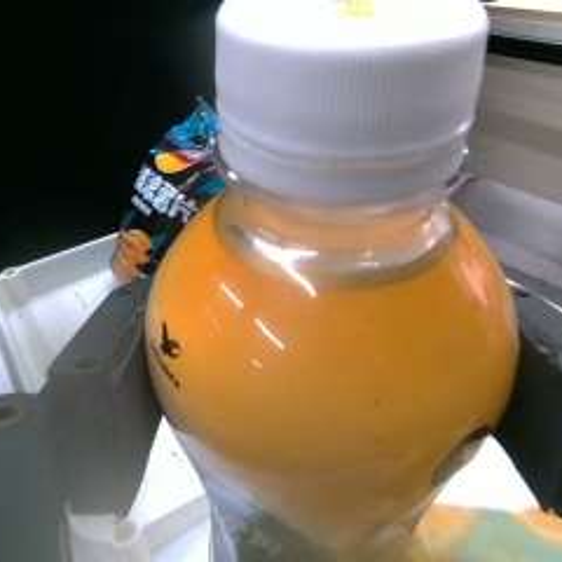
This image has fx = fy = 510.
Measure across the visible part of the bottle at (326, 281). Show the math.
Physical span: about 5.5 cm
Endpoints: (155, 281), (504, 281)
Apparent span = 504 - 155 = 349 px
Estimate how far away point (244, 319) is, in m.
0.068
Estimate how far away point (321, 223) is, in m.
0.063
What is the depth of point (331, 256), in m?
0.065
